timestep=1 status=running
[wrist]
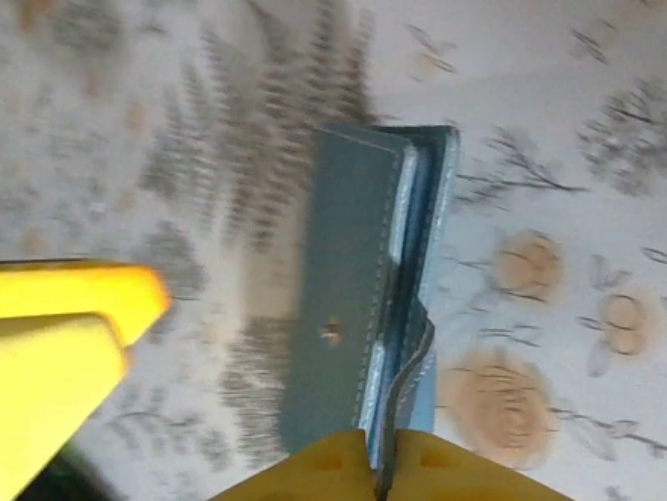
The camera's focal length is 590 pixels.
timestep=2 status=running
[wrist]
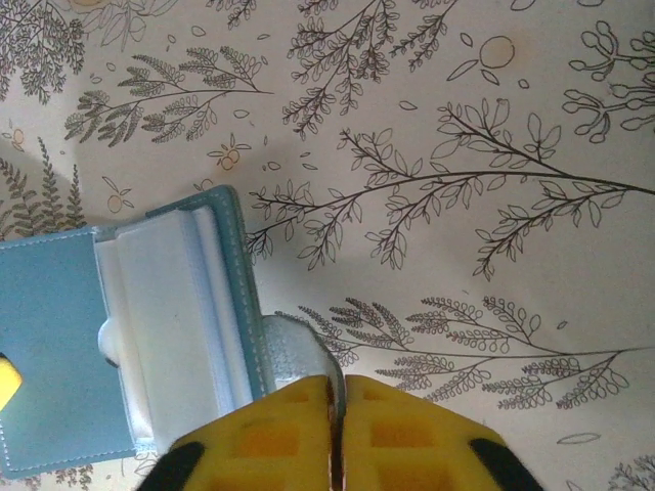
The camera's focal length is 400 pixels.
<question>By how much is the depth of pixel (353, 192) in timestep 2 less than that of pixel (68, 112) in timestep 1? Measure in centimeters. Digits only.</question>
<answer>23.1</answer>
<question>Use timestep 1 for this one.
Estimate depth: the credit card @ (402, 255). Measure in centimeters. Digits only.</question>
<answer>12.4</answer>
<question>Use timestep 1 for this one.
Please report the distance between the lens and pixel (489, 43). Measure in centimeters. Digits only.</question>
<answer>15.2</answer>
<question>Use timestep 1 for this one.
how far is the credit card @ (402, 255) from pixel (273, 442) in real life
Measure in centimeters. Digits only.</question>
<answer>12.4</answer>
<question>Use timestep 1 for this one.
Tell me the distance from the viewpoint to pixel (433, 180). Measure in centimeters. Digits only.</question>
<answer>12.2</answer>
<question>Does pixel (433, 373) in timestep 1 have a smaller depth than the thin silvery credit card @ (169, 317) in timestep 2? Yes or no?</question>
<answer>no</answer>
